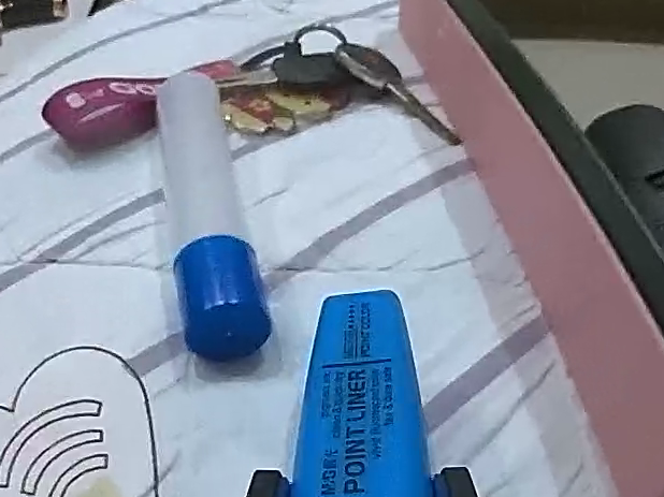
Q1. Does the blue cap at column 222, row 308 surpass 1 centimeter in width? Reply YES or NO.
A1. YES

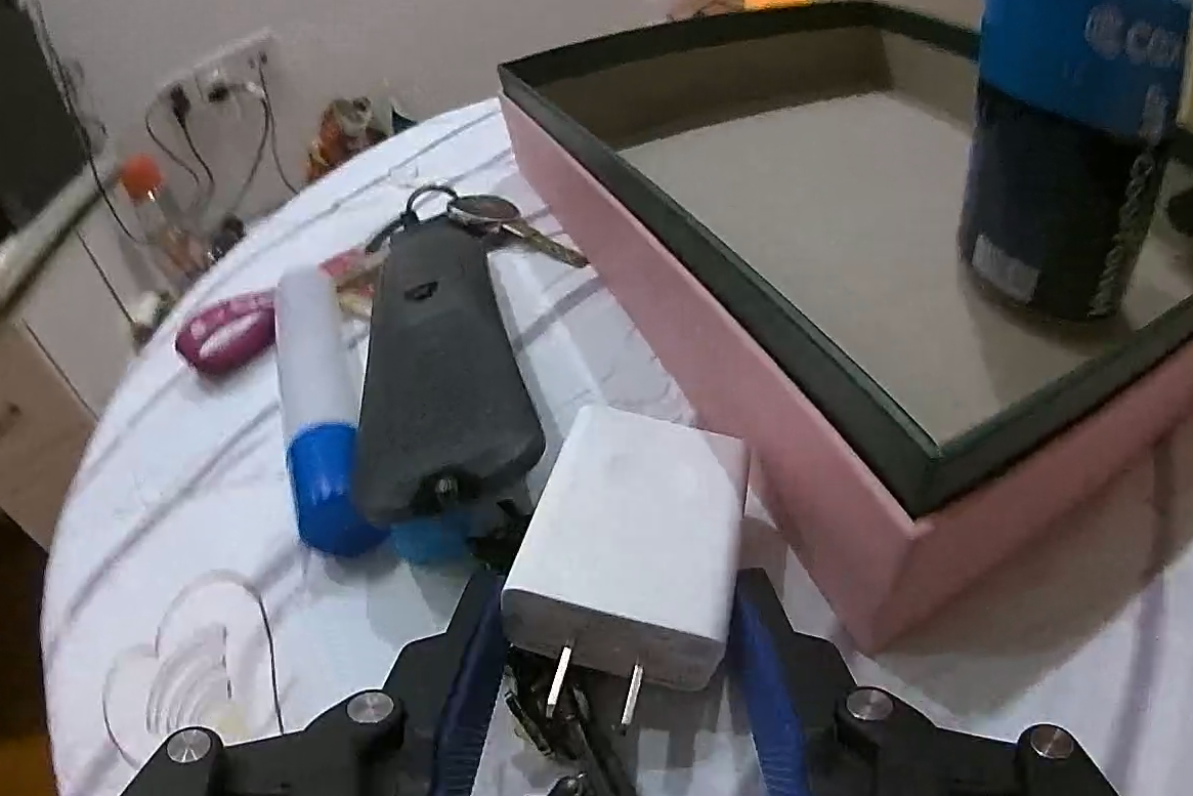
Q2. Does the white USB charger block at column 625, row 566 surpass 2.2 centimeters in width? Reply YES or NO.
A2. YES

